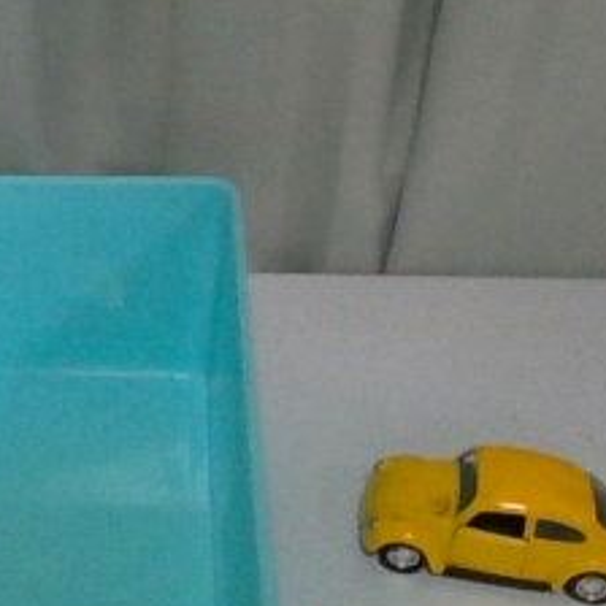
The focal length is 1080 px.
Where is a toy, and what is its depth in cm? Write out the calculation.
Location: (518, 518)
Edge pixels: (498, 581), (520, 450)
Span in pixels = sqrt((520 - 498)^2 + (581 - 450)^2) = 133 px
True span ≈ 4.9 cm
Depth = focal length * true span / span in pixels = 1080 * 4.9 / 133 = 39.8 cm
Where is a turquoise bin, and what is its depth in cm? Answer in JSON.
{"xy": [14, 355], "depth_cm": 50.1}
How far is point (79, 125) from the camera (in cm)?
54.0
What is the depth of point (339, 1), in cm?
49.1
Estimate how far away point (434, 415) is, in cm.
48.7
